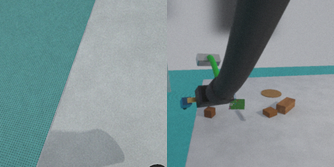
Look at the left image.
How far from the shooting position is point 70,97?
20.4 centimetres

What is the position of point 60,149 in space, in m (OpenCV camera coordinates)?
(-0.017, 0.049, 0.175)

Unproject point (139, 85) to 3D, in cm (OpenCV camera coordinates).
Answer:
(4.8, 0.2, 21.2)

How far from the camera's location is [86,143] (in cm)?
17.9

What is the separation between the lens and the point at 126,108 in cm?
19.8

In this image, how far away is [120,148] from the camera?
17.7 cm

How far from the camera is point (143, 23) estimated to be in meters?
0.264

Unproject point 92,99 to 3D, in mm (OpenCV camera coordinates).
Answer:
(7, 13, 203)

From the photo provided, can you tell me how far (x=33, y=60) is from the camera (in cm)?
151.8

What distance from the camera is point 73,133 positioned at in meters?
0.183

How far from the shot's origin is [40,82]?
140.3 cm

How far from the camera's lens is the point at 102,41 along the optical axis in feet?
0.810
